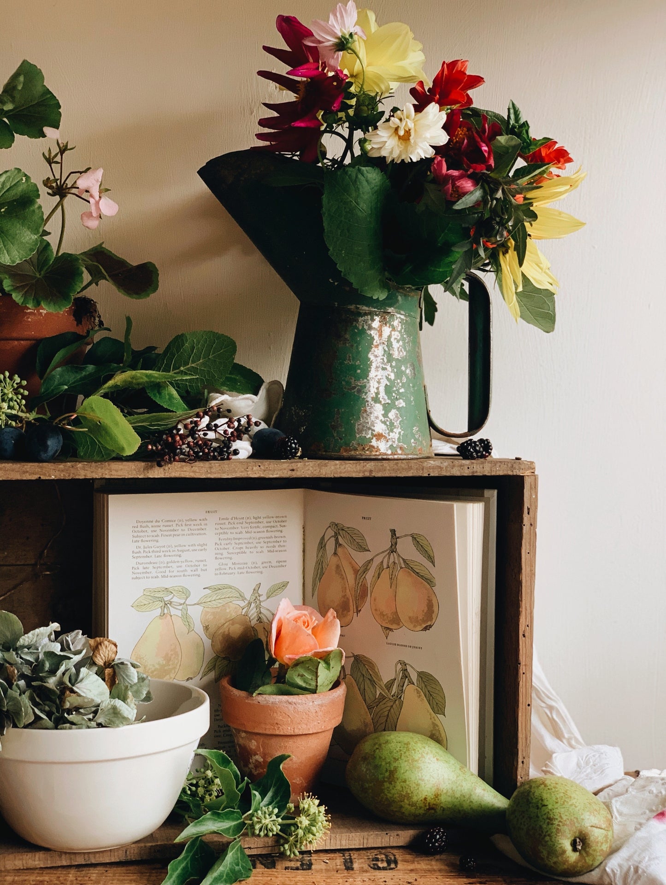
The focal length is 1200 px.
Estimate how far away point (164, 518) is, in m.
0.856
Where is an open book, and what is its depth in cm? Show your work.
Location: (315, 563)
Opposite edges: (96, 548), (489, 634)
Size in pixels = √((489 - 96)² + (634 - 548)²) = 402 px
True size ≈ 29.0 cm
Depth = focal length · true size / size in pixels = 1200 · 29.0 / 402 = 86.6 cm
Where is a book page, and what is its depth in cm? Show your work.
Location: (391, 613)
Opposite edges: (362, 496), (463, 762)
Size in pixels = √((463 - 362)² + (762 - 496)²) = 285 px
True size ≈ 20.6 cm
Depth = focal length · true size / size in pixels = 1200 · 20.6 / 285 = 86.7 cm
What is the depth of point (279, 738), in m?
0.816
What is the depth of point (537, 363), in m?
1.012
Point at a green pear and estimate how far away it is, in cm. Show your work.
Location: (421, 784)
Opposite edges: (351, 758), (504, 816)
Size in pixels = √((504 - 351)² + (816 - 758)²) = 164 px
True size ≈ 11.0 cm
Depth = focal length · true size / size in pixels = 1200 · 11.0 / 164 = 80.5 cm
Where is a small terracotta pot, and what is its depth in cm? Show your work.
Location: (282, 731)
Opposite edges: (222, 717), (329, 741)
Size in pixels = √((329 - 222)² + (741 - 717)²) = 110 px
True size ≈ 7.5 cm
Depth = focal length · true size / size in pixels = 1200 · 7.5 / 110 = 81.8 cm
